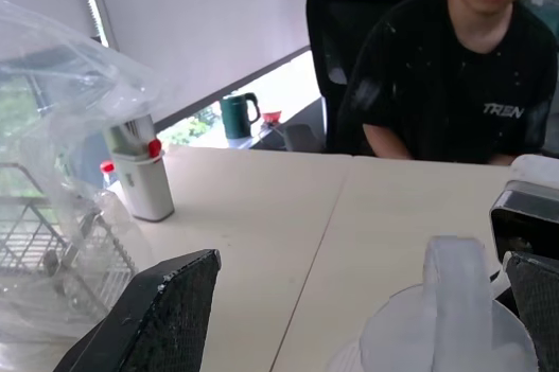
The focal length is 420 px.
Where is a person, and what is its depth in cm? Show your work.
Position in the image: (465, 73)
Endpoints: (355, 63), (557, 74)
Size in the image = sqrt((557 - 355)^2 + (74 - 63)^2) = 202 px
True size ≈ 43.7 cm
Depth = focal length * true size / size in the image = 420 * 43.7 / 202 = 90.9 cm
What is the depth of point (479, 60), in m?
0.863
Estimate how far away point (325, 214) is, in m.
0.597
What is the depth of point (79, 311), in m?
0.327
